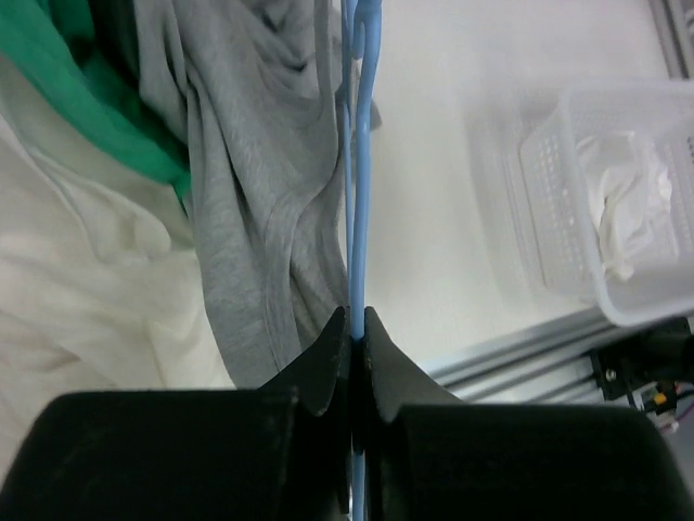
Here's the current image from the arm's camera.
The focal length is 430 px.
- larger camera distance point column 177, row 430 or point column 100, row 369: point column 100, row 369
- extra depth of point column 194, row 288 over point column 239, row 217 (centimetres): 8.4
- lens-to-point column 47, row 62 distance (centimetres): 15.7
